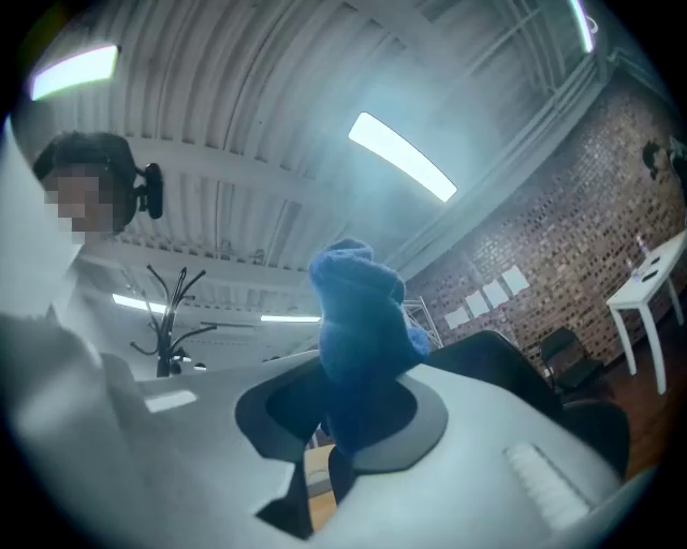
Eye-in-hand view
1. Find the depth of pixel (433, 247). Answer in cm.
227.3 cm
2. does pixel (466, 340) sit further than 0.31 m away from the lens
No
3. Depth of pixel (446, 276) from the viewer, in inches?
82.4 in
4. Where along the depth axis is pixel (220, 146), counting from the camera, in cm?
101.1 cm
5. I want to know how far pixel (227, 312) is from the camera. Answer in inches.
132.4 in
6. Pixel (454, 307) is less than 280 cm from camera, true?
Yes
